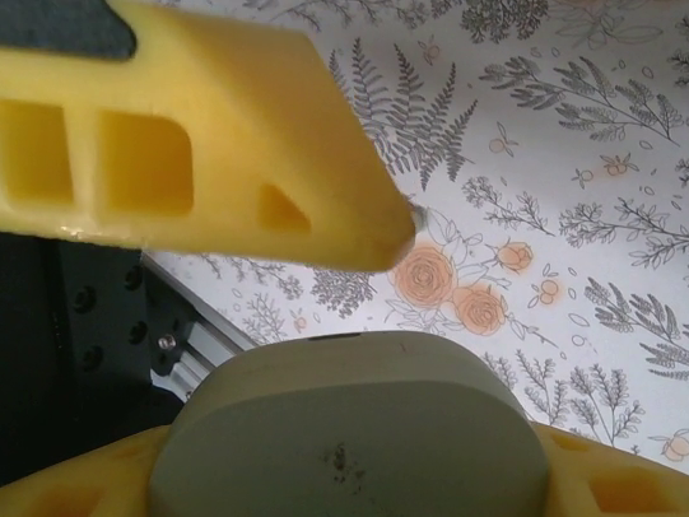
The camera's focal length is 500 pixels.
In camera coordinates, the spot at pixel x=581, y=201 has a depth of 27.3 cm.
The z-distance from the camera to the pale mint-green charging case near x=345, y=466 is 6.7 cm.
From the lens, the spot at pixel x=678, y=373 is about 25.2 cm away.
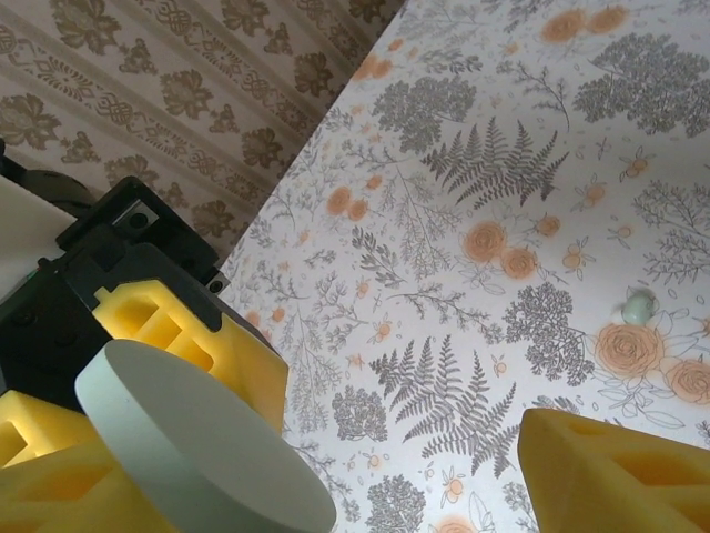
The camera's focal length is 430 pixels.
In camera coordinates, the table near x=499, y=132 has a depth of 43.7 cm.
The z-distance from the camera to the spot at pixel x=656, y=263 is 30.8 cm.
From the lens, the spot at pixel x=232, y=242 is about 75.3 cm away.
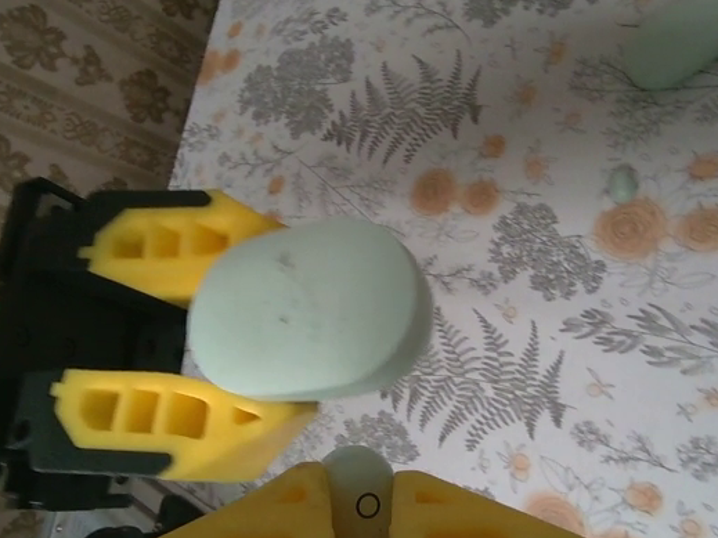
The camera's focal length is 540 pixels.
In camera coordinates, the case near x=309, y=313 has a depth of 11.9 cm.
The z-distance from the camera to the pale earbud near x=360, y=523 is 8.6 cm.
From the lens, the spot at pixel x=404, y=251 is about 12.1 cm away.
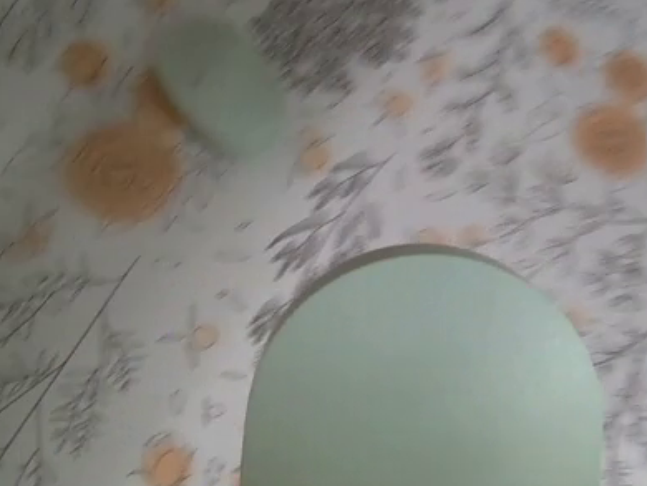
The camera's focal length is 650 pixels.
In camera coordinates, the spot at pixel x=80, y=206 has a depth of 27.0 cm.
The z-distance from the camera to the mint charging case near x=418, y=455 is 6.8 cm.
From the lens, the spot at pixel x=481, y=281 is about 6.9 cm away.
